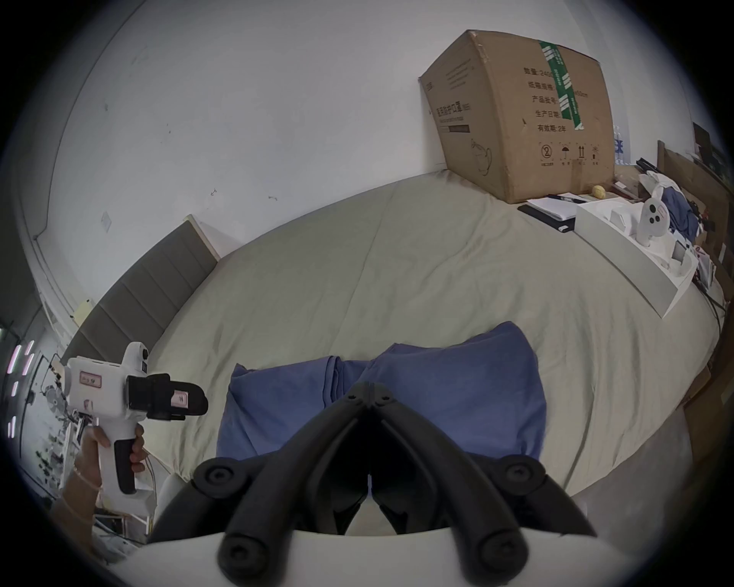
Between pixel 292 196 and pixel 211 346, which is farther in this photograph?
pixel 292 196

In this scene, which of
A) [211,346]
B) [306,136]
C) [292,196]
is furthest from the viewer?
[292,196]

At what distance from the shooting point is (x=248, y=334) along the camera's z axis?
17.08 inches

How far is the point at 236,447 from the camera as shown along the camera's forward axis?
0.221 metres

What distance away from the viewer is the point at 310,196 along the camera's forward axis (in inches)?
41.52

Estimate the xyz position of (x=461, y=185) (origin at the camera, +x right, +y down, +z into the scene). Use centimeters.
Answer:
(34.3, -39.2, 67.9)

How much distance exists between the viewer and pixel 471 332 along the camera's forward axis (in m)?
0.263

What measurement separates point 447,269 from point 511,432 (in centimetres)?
28.4

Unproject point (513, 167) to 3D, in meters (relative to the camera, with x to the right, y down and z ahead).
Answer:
(0.382, -0.330, 0.419)

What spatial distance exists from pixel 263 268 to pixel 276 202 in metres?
0.572

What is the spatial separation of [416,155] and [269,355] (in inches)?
41.81

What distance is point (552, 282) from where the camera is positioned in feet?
0.854

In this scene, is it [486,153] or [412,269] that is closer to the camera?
[412,269]

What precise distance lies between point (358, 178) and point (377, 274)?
79.2cm

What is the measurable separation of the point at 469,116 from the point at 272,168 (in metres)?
0.940

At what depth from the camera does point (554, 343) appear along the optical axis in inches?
7.83

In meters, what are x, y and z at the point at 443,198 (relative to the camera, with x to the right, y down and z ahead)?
(0.247, -0.309, 0.632)

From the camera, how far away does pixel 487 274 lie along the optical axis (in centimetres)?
32.6

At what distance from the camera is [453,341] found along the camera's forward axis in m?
0.264

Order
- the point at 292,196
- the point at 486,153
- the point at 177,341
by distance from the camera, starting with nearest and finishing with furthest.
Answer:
the point at 486,153, the point at 177,341, the point at 292,196

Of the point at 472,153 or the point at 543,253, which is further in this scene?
the point at 472,153

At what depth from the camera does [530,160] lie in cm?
39.4

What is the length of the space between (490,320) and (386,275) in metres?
0.214
